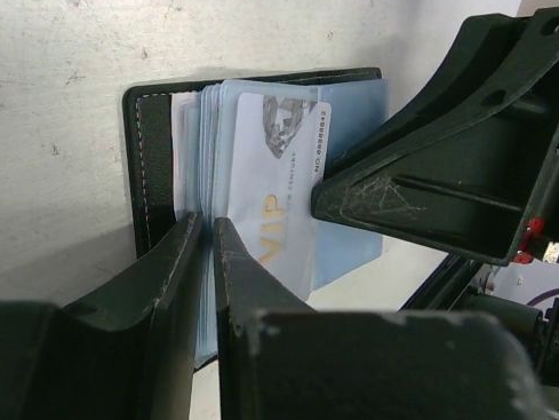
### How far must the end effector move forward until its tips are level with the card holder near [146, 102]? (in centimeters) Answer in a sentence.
For the fingertips to be even with the card holder near [146, 102], the arm must advance 2.0 cm.

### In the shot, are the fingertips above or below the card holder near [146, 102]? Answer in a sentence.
In the shot, the fingertips are below the card holder near [146, 102].

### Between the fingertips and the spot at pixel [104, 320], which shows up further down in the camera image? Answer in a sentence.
The spot at pixel [104, 320] is further down in the camera image.

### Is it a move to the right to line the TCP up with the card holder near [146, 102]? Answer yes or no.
no

